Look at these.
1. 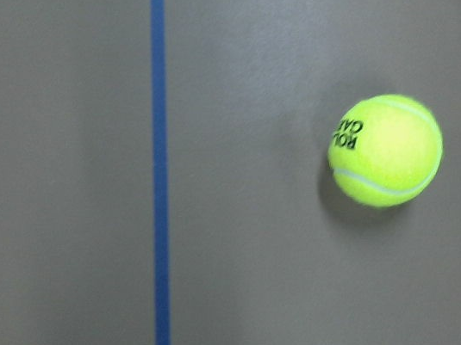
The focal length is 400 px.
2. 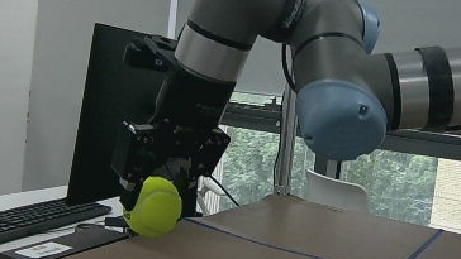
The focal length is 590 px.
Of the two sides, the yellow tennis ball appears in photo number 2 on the left.
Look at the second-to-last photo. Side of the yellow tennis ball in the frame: right.
